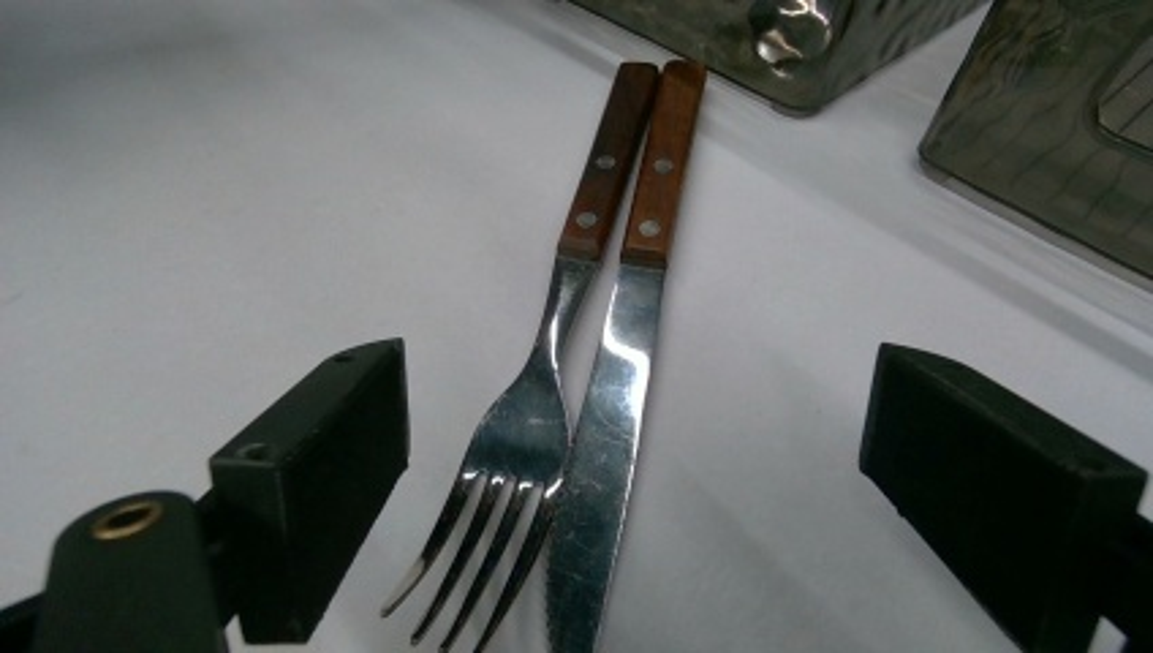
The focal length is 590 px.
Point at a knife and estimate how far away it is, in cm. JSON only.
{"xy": [602, 455], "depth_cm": 13.3}
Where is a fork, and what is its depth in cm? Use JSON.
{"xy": [523, 439], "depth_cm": 13.6}
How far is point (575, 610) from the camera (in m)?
0.12
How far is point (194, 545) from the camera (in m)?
0.05
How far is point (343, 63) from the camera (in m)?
0.25
